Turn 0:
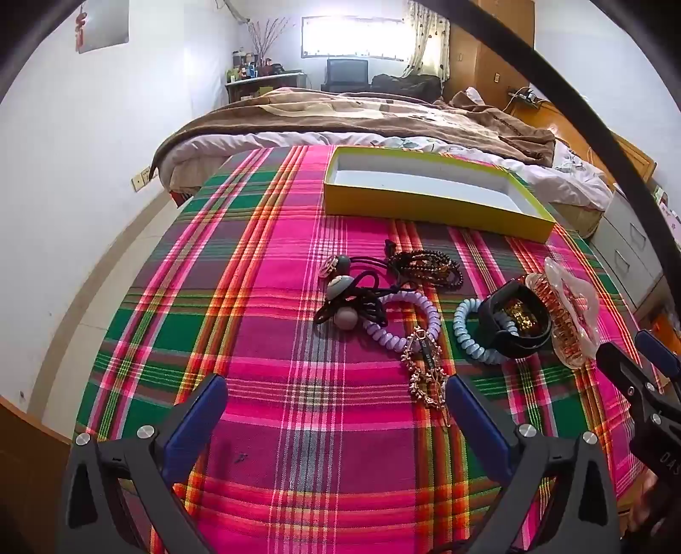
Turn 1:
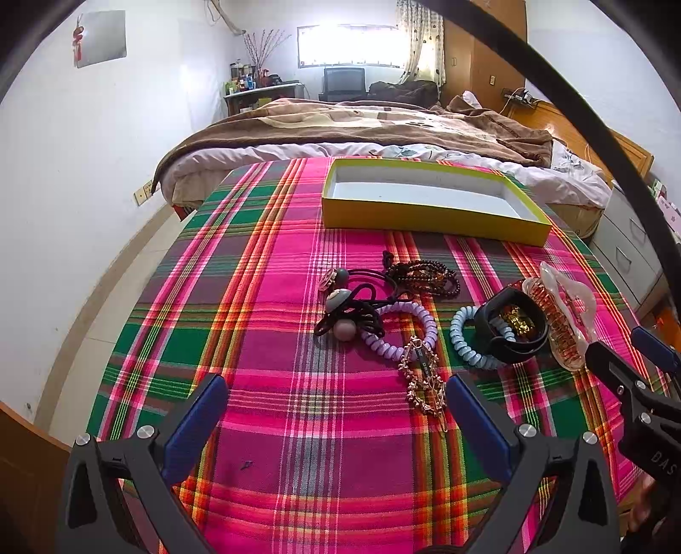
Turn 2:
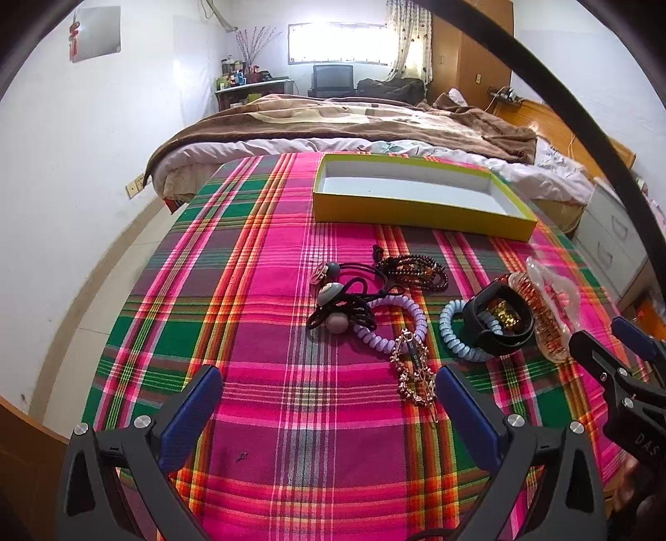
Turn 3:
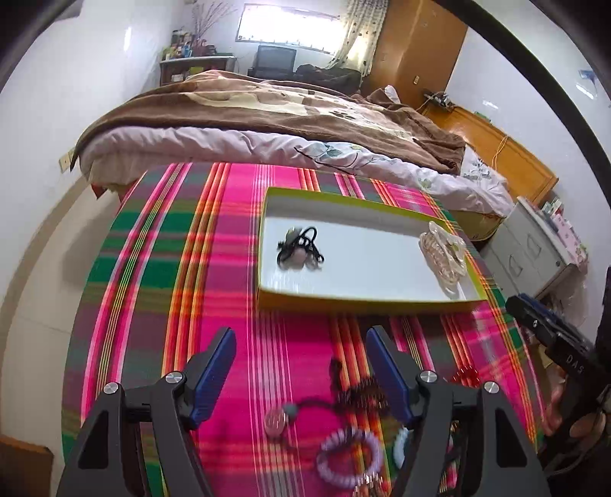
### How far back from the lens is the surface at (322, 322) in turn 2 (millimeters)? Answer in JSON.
{"estimate_mm": 172}

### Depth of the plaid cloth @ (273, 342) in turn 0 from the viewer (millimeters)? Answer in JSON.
{"estimate_mm": 162}

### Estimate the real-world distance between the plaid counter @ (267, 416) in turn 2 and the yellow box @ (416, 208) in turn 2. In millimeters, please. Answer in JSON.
{"estimate_mm": 231}

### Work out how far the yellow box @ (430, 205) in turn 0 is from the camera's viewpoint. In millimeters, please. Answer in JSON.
{"estimate_mm": 238}

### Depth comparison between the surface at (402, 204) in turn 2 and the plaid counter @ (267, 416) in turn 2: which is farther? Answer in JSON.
{"estimate": "surface at (402, 204) in turn 2"}

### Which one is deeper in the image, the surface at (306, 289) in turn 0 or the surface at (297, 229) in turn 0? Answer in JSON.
{"estimate": "surface at (297, 229) in turn 0"}

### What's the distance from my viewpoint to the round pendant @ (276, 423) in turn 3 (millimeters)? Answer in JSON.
{"estimate_mm": 134}

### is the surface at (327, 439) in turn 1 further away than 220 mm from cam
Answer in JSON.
{"estimate": false}

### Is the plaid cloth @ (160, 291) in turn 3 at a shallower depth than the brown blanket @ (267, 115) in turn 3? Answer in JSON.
{"estimate": true}

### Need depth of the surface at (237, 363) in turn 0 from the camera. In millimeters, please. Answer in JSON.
{"estimate_mm": 151}

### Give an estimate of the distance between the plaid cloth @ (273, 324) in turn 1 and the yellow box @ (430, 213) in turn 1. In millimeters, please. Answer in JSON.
{"estimate_mm": 184}

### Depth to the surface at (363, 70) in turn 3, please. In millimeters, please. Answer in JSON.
{"estimate_mm": 1863}

